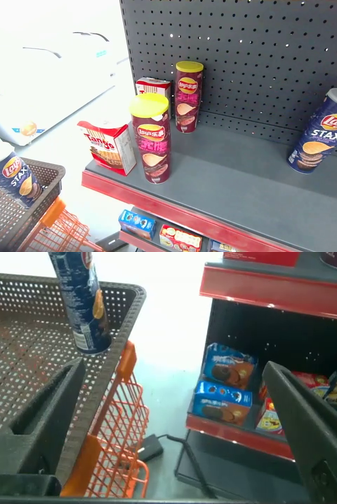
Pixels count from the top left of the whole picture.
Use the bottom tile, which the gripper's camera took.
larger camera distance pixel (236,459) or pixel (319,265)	pixel (236,459)
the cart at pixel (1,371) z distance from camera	36.5 cm
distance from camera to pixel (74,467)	20.0 cm
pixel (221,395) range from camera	58.2 cm
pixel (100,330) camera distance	36.2 cm
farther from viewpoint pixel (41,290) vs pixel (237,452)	pixel (237,452)
